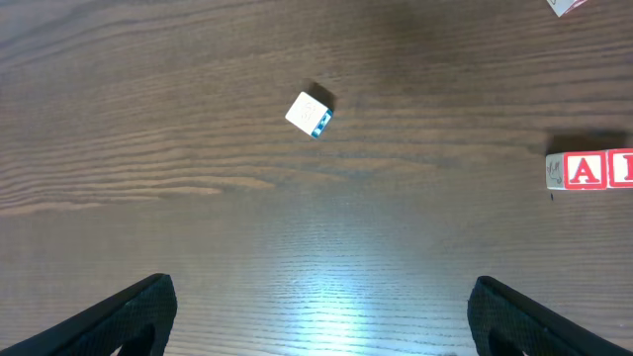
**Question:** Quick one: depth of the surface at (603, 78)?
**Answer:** ~0.274 m

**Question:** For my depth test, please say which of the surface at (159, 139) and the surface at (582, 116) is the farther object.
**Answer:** the surface at (159, 139)

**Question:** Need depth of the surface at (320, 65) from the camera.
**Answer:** ~0.326 m

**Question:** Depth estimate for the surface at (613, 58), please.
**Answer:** ~0.273 m

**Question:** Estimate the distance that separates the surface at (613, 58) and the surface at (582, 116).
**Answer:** ~0.053 m

